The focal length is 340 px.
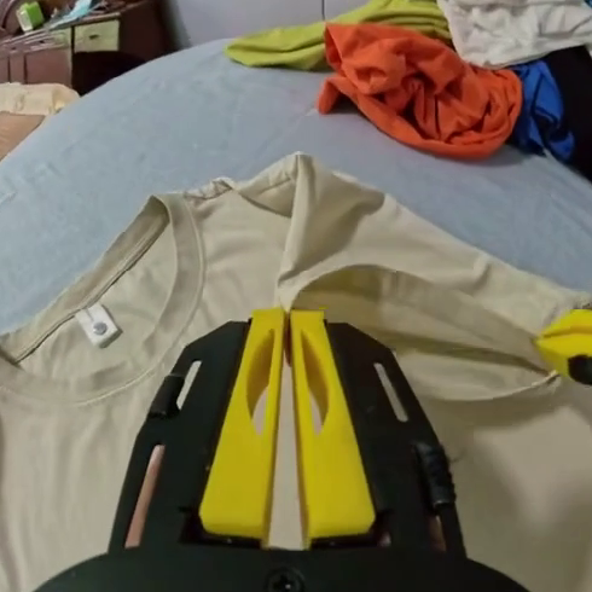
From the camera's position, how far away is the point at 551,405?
221 millimetres

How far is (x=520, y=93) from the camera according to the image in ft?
1.142

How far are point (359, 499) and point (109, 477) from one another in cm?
22.7

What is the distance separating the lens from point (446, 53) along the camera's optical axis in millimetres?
334

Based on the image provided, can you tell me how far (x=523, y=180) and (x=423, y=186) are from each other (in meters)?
0.151

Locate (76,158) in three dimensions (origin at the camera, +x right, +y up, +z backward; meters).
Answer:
(-0.323, 0.210, -0.423)

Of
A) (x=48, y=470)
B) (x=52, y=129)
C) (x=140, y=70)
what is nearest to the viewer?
(x=48, y=470)

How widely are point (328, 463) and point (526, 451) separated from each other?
0.230 m

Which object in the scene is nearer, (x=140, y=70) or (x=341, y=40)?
(x=341, y=40)

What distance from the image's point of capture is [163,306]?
278mm

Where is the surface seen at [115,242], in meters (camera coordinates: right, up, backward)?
(-0.179, 0.056, -0.309)

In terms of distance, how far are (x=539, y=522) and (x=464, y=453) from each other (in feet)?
0.283

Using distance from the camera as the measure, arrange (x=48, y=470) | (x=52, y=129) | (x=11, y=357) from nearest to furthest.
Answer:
1. (x=48, y=470)
2. (x=11, y=357)
3. (x=52, y=129)

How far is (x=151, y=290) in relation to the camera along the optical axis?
0.289 m

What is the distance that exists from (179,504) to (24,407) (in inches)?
11.04

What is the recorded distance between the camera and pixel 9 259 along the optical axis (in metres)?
0.327

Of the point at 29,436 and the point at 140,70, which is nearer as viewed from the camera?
the point at 29,436

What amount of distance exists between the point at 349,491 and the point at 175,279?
25.9 cm

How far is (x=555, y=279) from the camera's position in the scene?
288 millimetres

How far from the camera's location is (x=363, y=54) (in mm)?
351

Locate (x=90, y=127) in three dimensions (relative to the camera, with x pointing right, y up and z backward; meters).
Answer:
(-0.342, 0.290, -0.473)

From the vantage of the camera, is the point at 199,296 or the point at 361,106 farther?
the point at 361,106

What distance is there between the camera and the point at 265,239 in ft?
1.017
